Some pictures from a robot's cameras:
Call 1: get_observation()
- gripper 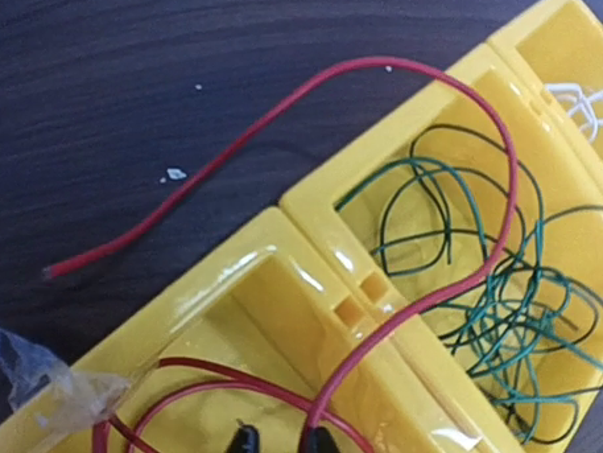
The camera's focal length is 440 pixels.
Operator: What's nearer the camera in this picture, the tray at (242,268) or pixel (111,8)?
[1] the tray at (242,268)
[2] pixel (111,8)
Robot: 1
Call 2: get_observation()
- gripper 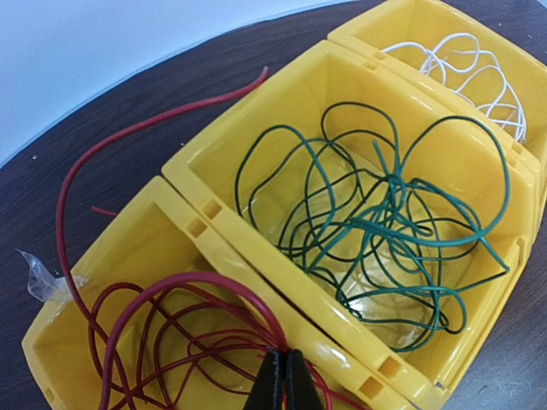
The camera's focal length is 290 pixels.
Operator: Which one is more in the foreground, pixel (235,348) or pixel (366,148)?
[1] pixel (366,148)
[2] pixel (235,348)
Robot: 2
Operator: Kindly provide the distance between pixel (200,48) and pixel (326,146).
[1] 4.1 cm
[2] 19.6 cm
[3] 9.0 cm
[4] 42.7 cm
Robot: 2
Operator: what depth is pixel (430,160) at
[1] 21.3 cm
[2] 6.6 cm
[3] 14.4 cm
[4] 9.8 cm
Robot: 3
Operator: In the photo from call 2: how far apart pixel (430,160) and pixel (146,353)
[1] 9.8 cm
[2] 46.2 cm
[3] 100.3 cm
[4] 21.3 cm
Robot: 4
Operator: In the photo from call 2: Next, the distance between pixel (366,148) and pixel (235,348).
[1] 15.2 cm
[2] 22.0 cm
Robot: 1
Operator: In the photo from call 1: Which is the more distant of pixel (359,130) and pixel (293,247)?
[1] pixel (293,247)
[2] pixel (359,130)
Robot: 2
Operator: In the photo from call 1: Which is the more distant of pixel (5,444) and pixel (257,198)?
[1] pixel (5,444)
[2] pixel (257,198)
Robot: 2
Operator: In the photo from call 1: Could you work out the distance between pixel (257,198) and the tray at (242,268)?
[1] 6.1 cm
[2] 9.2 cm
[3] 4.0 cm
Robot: 2
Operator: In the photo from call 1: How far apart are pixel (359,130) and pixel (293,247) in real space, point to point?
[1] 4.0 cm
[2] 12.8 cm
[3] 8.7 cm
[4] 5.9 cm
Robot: 2
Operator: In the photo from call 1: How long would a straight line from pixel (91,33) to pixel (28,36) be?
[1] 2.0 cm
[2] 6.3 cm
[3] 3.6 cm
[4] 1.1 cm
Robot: 3
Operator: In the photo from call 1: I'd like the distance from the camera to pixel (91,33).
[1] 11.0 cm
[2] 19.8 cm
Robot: 2
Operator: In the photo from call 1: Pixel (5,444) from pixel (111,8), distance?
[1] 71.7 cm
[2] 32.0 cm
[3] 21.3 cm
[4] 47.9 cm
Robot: 3
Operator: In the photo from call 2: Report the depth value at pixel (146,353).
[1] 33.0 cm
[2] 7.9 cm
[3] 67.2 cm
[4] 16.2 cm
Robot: 4
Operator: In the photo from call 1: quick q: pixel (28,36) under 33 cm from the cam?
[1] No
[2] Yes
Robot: 2
